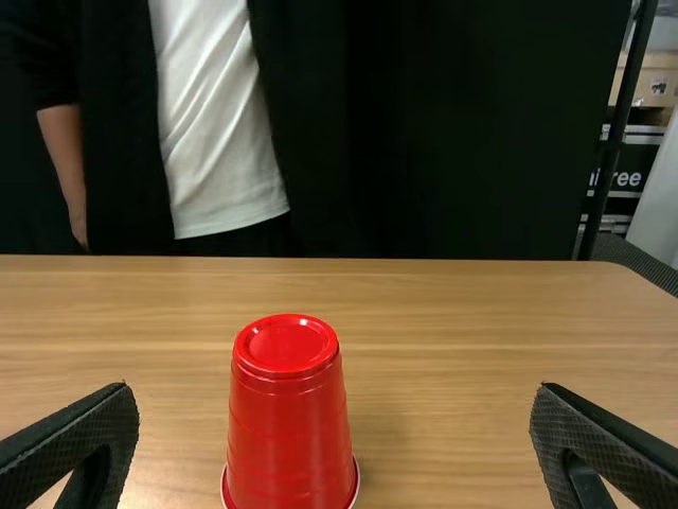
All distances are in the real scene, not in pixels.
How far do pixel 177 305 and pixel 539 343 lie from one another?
0.421m

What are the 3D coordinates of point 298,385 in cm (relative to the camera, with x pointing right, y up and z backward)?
(-1.9, -7.0, -22.4)

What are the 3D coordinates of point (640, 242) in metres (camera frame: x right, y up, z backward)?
(1.510, 0.069, -1.992)

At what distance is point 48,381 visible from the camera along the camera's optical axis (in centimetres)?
37.7

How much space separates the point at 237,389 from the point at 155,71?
0.530 meters

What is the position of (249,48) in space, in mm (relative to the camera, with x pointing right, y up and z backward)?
(-120, 303, -594)

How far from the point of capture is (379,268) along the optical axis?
612 mm

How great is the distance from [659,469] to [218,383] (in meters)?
0.364

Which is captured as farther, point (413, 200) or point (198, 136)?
point (413, 200)

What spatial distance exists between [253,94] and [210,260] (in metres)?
0.260

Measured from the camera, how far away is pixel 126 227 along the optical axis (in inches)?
26.54

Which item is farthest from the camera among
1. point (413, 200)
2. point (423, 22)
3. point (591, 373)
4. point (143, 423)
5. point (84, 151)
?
point (413, 200)

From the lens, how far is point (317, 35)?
58.3 cm

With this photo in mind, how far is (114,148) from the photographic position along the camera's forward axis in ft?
2.049

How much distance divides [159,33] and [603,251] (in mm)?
1829

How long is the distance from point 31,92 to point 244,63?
363mm

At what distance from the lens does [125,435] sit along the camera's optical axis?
0.298 ft

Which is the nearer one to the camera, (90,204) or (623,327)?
(623,327)

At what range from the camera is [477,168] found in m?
0.811

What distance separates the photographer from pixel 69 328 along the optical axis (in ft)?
1.498

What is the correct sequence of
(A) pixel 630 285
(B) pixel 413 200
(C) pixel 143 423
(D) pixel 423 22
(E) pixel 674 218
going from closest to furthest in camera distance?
(C) pixel 143 423
(A) pixel 630 285
(D) pixel 423 22
(B) pixel 413 200
(E) pixel 674 218

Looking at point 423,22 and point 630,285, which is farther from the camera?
point 423,22

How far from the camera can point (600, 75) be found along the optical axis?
2.520 ft
